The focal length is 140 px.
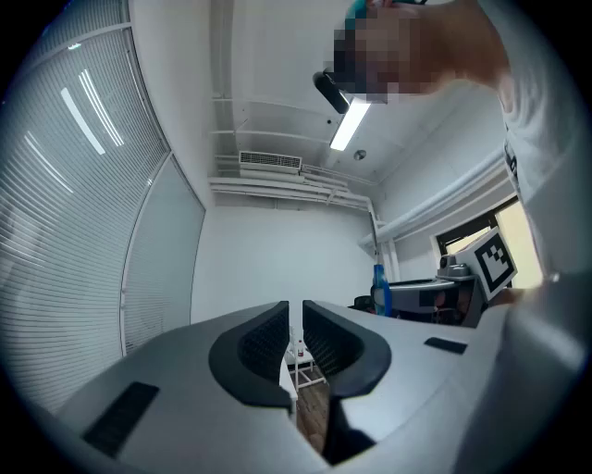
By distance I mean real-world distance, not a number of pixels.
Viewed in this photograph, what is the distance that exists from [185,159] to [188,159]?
0.053 metres

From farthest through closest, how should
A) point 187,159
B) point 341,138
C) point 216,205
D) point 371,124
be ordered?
point 216,205, point 371,124, point 341,138, point 187,159

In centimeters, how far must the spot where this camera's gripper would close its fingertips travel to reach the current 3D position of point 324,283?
216.9

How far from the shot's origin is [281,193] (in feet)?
7.029

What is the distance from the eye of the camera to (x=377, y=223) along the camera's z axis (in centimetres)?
215.0

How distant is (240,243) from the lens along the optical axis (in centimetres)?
206.5

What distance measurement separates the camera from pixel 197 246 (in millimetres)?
1672

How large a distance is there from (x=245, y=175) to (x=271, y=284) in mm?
1625

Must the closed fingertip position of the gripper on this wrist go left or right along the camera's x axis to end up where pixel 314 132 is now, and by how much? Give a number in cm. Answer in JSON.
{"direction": "right", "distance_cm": 27.8}

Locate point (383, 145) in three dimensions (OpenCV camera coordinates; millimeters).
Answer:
(1451, -1495, 1843)

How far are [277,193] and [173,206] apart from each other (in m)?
1.438

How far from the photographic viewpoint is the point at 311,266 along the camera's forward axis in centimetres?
217.7

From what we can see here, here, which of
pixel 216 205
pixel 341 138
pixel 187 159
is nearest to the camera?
pixel 187 159

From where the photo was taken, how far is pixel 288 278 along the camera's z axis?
2.030 metres

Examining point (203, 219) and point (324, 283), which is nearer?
point (203, 219)

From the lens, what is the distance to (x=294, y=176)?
1.978 metres

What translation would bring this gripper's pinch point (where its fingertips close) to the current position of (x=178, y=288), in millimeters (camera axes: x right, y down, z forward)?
(-1261, 505, 1070)

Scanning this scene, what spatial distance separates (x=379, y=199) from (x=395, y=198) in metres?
0.344

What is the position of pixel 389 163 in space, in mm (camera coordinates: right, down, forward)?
(1746, -1349, 2122)

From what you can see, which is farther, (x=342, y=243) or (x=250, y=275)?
(x=342, y=243)

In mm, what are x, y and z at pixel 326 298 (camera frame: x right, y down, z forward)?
(474, 968, 2029)

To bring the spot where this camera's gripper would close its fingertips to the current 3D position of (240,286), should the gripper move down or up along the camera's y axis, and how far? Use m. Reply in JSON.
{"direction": "down", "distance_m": 0.658}

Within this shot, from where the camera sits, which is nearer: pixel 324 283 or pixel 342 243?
pixel 324 283

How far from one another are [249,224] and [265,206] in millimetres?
435

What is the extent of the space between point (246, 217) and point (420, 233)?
9.255ft

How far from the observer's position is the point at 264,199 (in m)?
2.455

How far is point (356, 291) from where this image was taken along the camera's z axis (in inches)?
85.79
